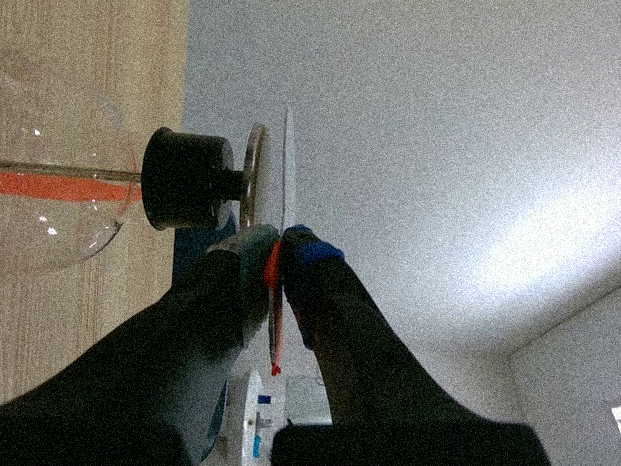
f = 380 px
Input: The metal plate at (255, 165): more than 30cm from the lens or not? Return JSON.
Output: {"value": false}
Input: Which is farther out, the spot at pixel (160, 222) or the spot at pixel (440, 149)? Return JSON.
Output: {"value": "spot at pixel (440, 149)"}
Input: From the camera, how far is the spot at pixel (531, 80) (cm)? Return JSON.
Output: {"value_cm": 100.7}
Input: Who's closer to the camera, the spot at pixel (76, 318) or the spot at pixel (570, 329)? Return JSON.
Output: {"value": "spot at pixel (76, 318)"}
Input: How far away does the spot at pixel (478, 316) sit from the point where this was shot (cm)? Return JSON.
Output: {"value_cm": 220.1}
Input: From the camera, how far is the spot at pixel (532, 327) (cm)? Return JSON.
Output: {"value_cm": 227.8}
